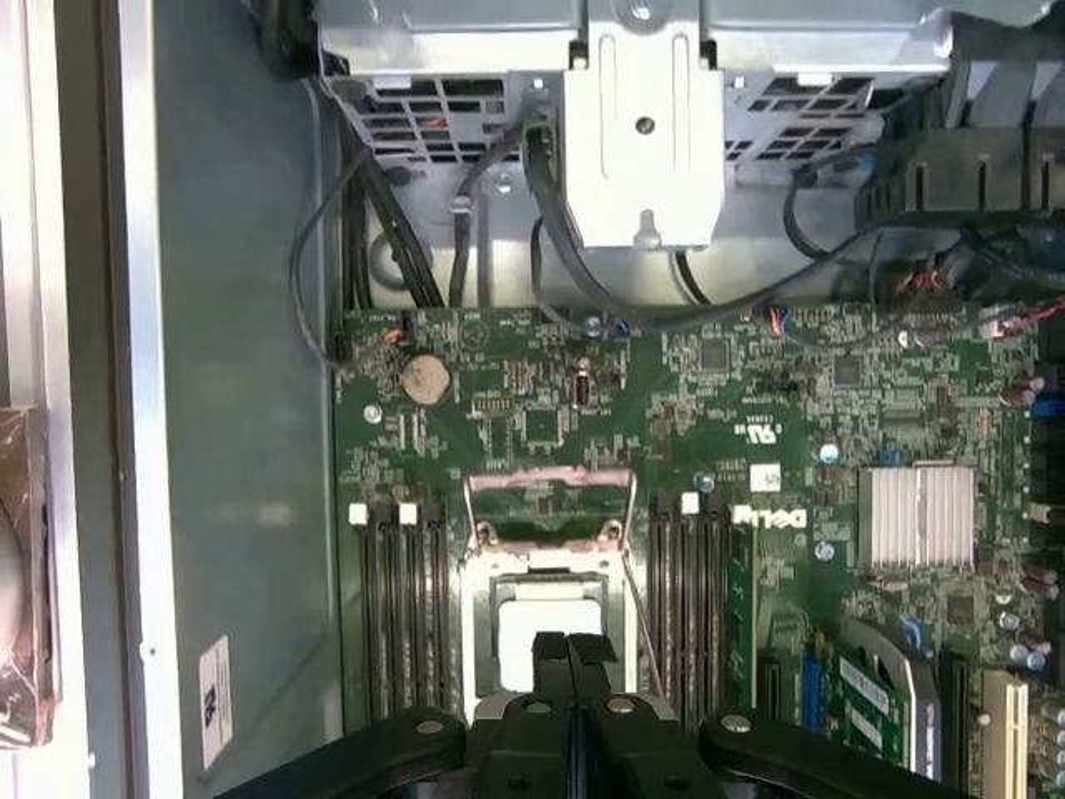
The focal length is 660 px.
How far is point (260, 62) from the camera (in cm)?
21.2
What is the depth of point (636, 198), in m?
0.20
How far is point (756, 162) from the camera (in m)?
0.29
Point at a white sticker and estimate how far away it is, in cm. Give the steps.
Position in the image: (217, 699)
Edges: (216, 641), (216, 756)
Size in pixels = 756 − 641 = 115 px
Actual size ≈ 3.1 cm
Depth = focal length × actual size / size in pixels = 660 × 3.1 / 115 = 17.8 cm
